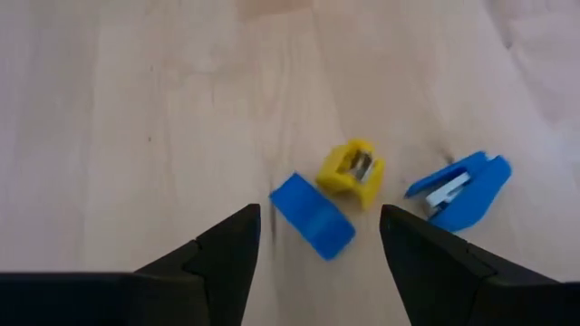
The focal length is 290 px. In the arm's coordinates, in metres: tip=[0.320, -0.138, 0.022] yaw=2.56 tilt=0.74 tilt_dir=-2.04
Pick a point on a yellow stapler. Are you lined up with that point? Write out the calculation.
Yellow stapler: at (350, 170)
Going straight down, the gripper lands at: (320, 222)
Error right in the picture ≈ 0.014 m
Error up in the picture ≈ 0.022 m
Picture right, in the arm's axes = (cos(yaw), sin(yaw)) = (cos(2.56), sin(2.56)) = (-0.836, 0.549)
Picture up, in the arm's axes = (-sin(yaw), cos(yaw)) = (-0.549, -0.836)
Move = error right * picture right + error up * picture up = 0.014 * (-0.836, 0.549) + 0.022 * (-0.549, -0.836) = (-0.024, -0.011) m
Target = tip + move = (0.320, -0.138) + (-0.024, -0.011) = (0.296, -0.149) m
Length of the move = sqrt((-0.024)^2 + (-0.011)^2) = 0.026 m
Lined up (within 0.02 m)? 0.026 >= 0.02, so no
